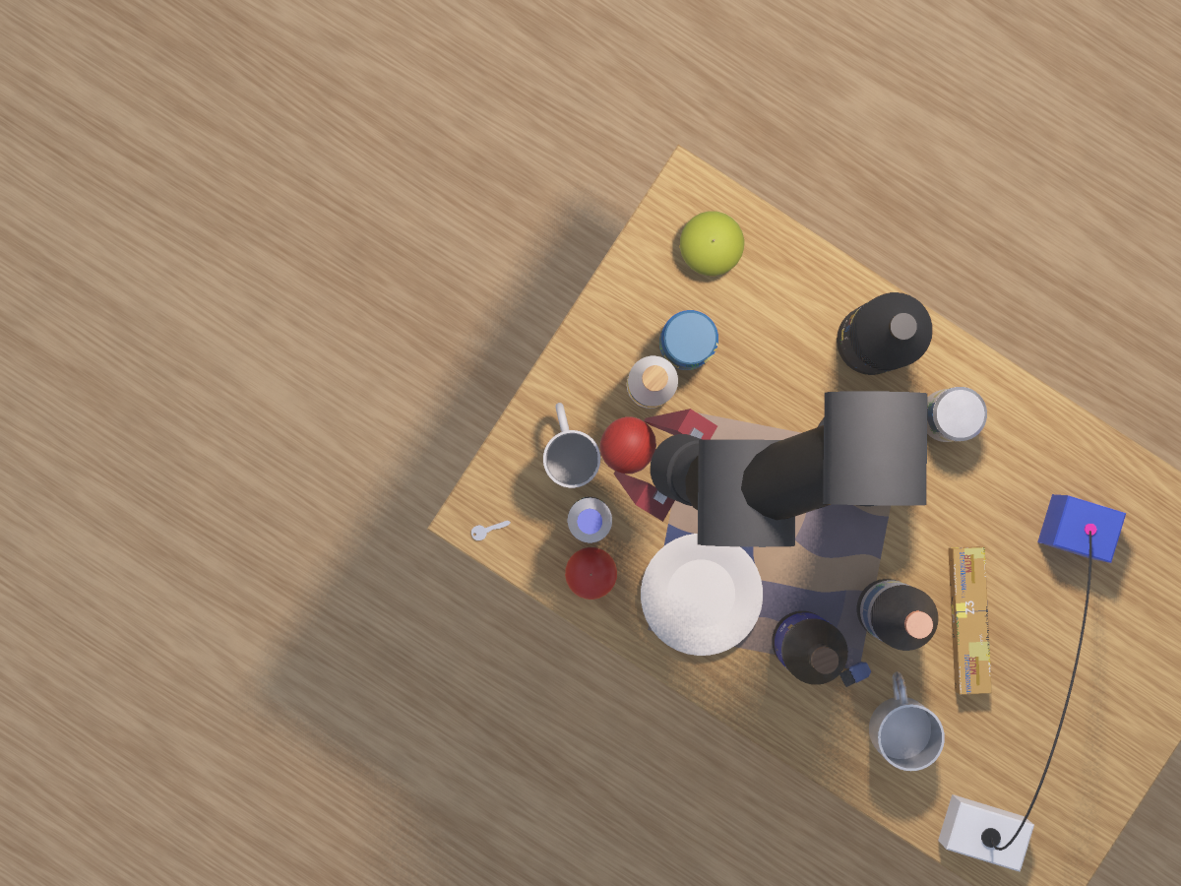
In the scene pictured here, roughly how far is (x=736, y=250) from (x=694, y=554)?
0.385 m

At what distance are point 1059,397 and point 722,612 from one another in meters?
0.504

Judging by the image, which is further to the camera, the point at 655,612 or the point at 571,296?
the point at 571,296

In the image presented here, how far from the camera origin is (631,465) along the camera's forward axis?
281.6 centimetres

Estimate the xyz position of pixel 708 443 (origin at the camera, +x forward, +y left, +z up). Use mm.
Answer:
(2541, -124, -1)

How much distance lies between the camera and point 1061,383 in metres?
3.658

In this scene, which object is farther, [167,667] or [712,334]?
[167,667]

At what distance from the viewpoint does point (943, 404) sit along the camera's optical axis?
9.525ft

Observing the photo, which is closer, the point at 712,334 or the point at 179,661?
the point at 712,334

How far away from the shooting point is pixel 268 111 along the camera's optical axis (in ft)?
12.010

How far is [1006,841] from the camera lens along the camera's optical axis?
9.669 feet

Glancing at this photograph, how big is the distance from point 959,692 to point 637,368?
22.79 inches

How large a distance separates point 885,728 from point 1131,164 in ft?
3.641

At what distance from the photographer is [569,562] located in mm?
2982

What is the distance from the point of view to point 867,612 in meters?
2.905

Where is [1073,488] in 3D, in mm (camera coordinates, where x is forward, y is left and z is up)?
(3024, -608, -58)

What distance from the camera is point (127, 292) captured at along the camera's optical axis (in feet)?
12.003
